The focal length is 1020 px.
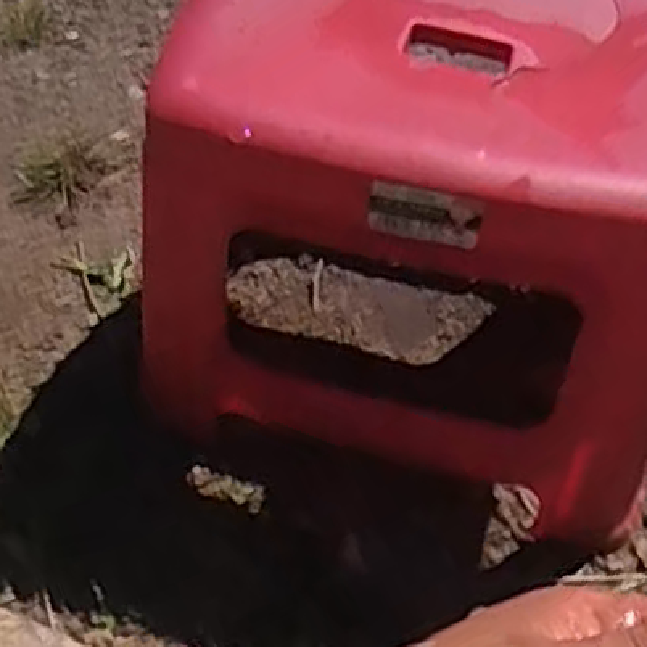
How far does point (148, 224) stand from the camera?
1.932 feet

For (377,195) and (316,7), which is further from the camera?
(316,7)

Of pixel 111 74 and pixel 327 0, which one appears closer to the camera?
pixel 327 0

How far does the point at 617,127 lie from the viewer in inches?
20.09

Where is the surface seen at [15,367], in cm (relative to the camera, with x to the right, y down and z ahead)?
(-22.7, 3.3, 74.0)

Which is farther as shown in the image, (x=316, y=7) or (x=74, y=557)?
(x=74, y=557)

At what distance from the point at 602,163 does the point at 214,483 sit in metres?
0.33

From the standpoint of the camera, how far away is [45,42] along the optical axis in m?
1.01

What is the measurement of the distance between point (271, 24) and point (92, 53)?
0.51m

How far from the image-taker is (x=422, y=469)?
25.40 inches

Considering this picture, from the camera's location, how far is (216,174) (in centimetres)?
51.8

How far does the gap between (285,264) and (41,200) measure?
223 mm

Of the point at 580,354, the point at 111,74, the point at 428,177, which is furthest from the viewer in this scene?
the point at 111,74

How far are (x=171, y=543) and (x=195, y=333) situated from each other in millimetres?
145

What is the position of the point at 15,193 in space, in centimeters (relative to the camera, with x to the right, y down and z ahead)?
(-26.5, -11.1, 87.0)

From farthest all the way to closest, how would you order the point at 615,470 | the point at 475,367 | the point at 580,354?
1. the point at 475,367
2. the point at 615,470
3. the point at 580,354

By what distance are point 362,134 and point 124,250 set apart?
0.37 metres

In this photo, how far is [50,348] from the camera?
757mm

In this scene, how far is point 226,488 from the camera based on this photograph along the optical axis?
674 millimetres

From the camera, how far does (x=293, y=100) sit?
0.51 meters

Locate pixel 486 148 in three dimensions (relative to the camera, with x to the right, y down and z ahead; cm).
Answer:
(7.8, -8.4, 49.7)

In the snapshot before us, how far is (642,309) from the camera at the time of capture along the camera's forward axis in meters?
0.52

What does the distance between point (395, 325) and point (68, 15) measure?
512 millimetres
